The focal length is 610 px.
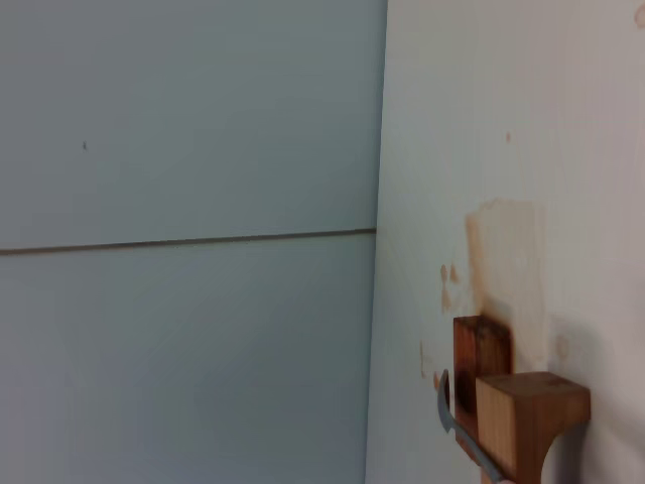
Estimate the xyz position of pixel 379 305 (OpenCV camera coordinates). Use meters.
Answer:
(0.040, 0.049, 0.488)

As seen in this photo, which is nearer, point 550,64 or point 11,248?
point 550,64

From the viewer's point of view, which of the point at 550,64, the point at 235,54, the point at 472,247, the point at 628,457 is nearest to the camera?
the point at 628,457

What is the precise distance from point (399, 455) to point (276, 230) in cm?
19.6

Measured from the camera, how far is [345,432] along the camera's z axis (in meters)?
0.549

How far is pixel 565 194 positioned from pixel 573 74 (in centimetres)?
4.1

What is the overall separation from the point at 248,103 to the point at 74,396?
27.3 centimetres

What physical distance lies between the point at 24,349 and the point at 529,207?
0.412m

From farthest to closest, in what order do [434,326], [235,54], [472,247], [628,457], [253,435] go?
[253,435] → [235,54] → [434,326] → [472,247] → [628,457]

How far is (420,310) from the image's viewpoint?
0.385 meters

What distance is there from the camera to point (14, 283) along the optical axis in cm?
47.4

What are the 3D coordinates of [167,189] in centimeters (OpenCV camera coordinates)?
(-12.5, -4.2, 47.3)

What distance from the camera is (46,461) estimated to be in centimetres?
50.5

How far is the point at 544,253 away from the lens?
233mm

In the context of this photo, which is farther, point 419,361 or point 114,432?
point 114,432

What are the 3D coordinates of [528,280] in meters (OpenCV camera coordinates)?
(0.080, 0.015, 0.246)

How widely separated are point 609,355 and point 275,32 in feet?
1.159

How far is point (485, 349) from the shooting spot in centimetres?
25.6

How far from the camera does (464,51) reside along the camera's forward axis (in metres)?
0.306

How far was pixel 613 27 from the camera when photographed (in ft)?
0.620

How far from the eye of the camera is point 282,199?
1.596 feet

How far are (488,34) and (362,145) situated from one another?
214 millimetres

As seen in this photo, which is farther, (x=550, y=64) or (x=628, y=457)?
(x=550, y=64)
